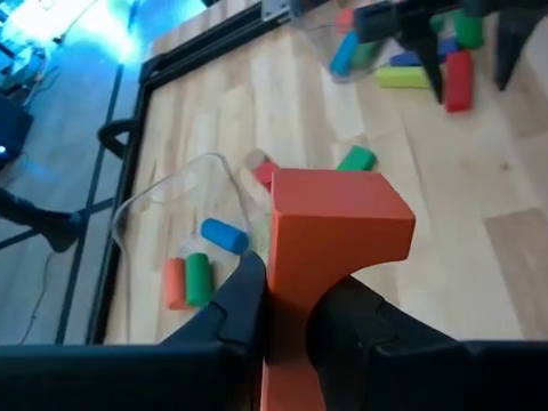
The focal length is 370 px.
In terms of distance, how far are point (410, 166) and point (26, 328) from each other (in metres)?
2.337

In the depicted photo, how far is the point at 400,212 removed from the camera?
0.083 meters

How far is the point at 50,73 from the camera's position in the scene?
144.24 inches

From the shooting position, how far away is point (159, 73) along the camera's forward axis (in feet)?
2.463

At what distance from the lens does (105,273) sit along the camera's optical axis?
0.547 metres

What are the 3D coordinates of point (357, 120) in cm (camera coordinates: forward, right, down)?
(47.9, 10.5, -10.8)

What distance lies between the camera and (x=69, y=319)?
6.075ft

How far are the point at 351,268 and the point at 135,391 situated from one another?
57 millimetres

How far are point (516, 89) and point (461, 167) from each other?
0.103 meters

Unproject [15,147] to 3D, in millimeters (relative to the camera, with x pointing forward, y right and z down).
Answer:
(3143, -2325, -519)

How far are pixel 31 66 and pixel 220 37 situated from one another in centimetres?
400.8

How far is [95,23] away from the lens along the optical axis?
12.140 ft

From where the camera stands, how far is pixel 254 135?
0.558 m

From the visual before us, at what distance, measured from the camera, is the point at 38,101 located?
3515 millimetres

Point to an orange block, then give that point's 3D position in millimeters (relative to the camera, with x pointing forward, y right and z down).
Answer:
[338, 228], at (79, 13, 5)

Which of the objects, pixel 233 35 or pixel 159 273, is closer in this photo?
pixel 159 273

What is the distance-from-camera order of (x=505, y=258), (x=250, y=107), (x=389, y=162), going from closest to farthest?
(x=505, y=258) < (x=389, y=162) < (x=250, y=107)

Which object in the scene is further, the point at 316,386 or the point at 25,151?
the point at 25,151
